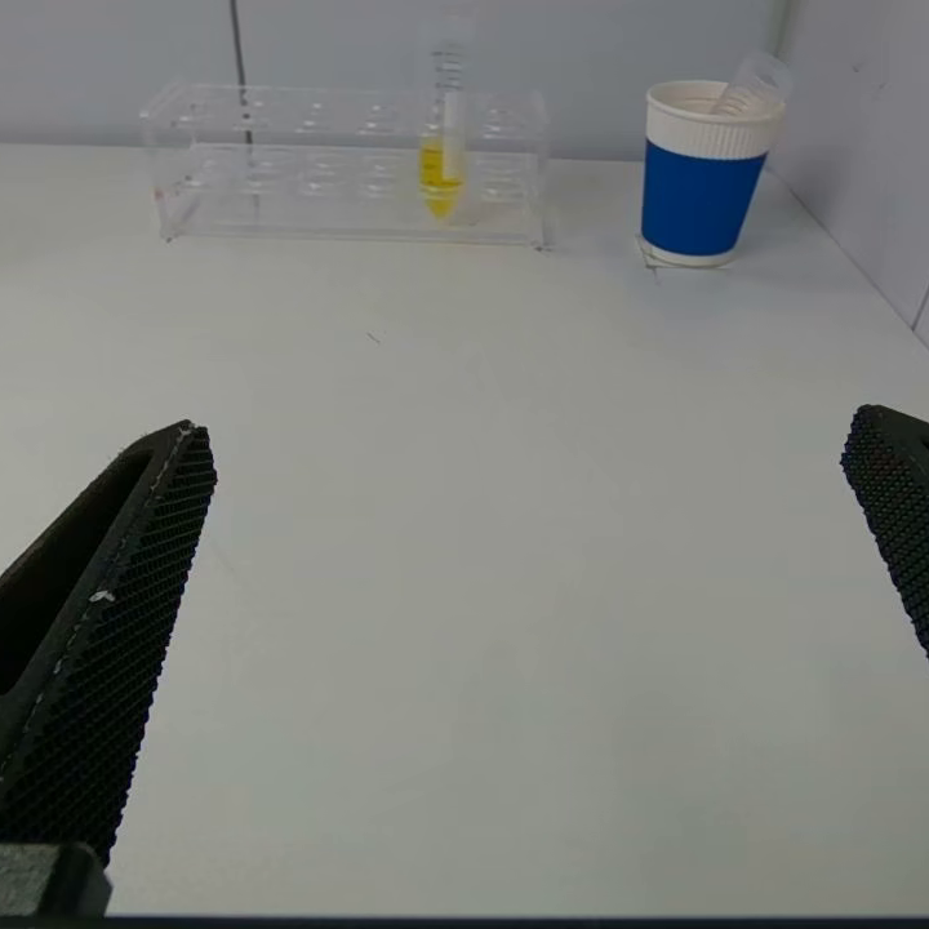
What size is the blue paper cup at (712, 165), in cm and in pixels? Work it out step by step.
Real span ≈ 11.1 cm
Edges: (707, 266), (717, 81)
Span in the image = √((717 − 707)² + (266 − 81)²) = 185 px
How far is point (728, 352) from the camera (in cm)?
43.3
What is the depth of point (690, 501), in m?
0.338
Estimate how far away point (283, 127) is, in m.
0.663
